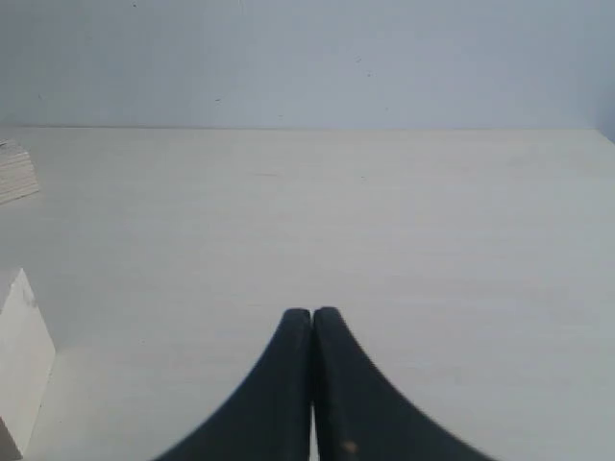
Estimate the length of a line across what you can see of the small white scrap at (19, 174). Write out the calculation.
Actual size ≈ 5.6 cm
Edges: (19, 145), (19, 197)
Apparent size = 197 − 145 = 52 px
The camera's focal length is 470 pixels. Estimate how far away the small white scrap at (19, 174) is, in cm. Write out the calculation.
Depth = focal length × actual size / apparent size = 470 × 5.6 / 52 = 50.6 cm
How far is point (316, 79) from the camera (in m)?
0.647
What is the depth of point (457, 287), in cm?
40.6
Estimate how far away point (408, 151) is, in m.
0.634
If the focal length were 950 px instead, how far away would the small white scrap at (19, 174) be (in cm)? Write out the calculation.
Depth = focal length × actual size / apparent size = 950 × 5.6 / 52 = 102.3 cm
